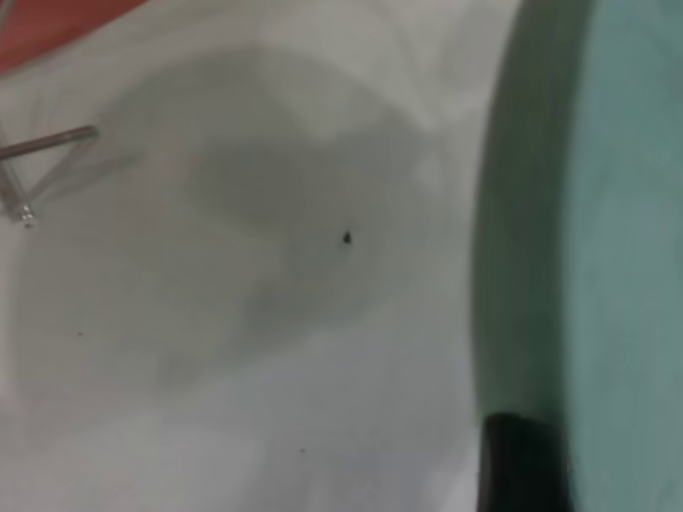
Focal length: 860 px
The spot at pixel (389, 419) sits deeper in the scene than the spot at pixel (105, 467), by 0.069 meters.
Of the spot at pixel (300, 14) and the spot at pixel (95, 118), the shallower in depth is the spot at pixel (95, 118).
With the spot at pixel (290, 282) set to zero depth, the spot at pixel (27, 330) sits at -0.059 meters.
